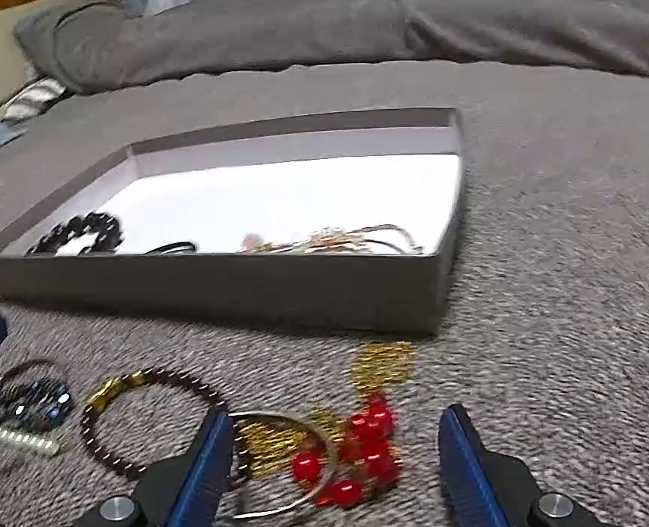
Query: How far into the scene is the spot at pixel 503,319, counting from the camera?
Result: 174 millimetres.
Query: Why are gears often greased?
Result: Grease reduces friction and wear between the gear teeth.
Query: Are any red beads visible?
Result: Yes, there are shiny red beads near the gripper.
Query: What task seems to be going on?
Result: The robot seems to be sorting or picking up jewelry, perhaps to put it in a box.
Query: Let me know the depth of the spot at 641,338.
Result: 147 millimetres.
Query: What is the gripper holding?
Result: Nothing that can be seen
